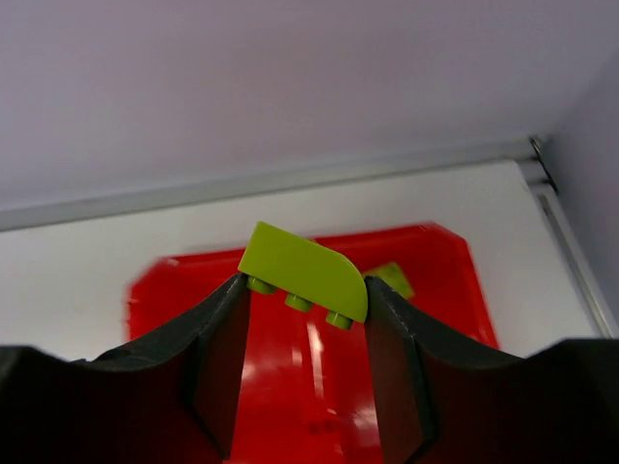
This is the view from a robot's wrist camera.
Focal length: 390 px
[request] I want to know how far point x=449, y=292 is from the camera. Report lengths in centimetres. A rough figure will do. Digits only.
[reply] 29
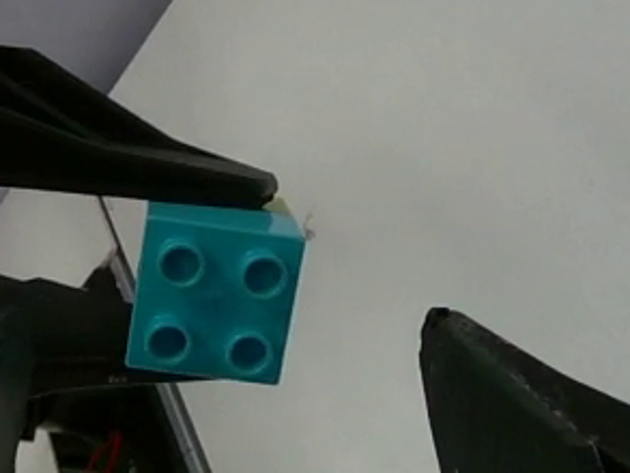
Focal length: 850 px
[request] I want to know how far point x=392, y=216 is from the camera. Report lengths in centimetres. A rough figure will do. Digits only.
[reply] 46
